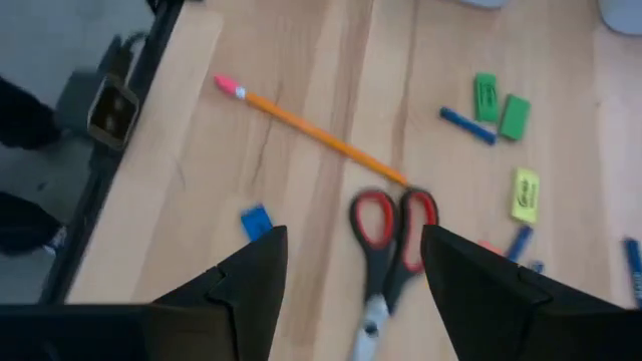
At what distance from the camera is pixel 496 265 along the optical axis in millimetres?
74

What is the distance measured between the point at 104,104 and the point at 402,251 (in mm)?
250

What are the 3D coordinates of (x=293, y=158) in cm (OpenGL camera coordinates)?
(-2.5, 2.0, -27.9)

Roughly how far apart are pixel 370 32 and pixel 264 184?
186 millimetres

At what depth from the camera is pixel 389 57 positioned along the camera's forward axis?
0.315 metres

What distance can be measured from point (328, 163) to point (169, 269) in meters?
0.152

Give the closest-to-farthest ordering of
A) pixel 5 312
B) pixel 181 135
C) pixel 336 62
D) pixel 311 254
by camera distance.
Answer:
1. pixel 5 312
2. pixel 311 254
3. pixel 181 135
4. pixel 336 62

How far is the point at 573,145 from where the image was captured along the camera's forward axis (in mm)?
302

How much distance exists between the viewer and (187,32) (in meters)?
0.307

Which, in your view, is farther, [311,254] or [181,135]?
[181,135]

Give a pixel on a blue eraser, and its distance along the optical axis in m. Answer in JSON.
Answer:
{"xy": [255, 221], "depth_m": 0.256}

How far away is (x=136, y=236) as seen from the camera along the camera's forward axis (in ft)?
0.829

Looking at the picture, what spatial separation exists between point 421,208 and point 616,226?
0.176m

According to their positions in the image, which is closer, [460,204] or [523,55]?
[460,204]

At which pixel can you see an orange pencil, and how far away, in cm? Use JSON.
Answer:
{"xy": [300, 126], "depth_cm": 28.2}

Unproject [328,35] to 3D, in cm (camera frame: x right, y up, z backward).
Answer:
(0.6, 14.4, -31.7)

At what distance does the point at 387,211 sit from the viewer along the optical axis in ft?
0.874

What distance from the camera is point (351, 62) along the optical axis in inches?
12.21

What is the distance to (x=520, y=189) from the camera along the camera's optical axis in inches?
11.18
